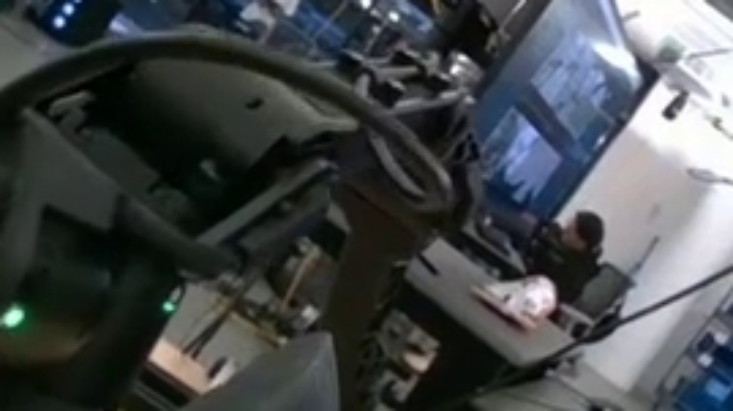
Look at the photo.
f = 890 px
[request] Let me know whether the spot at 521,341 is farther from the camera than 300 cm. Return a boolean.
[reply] false
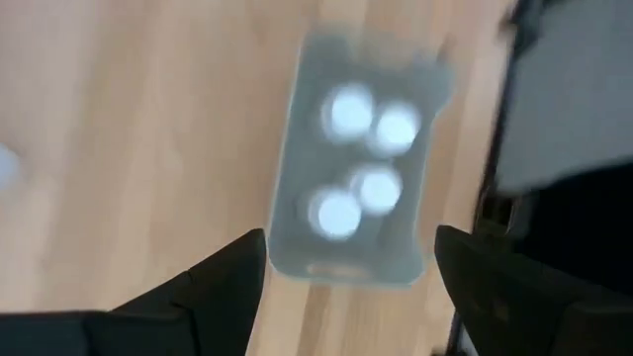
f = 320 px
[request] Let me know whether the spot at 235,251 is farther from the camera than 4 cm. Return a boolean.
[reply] true
